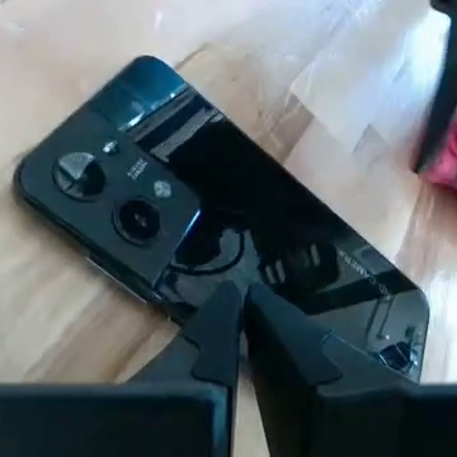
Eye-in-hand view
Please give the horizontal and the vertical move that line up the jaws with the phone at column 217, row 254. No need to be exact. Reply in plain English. Needs 7mm left and 7mm up to point at the phone at column 217, row 254.
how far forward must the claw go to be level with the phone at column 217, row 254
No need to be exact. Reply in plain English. 17mm forward.
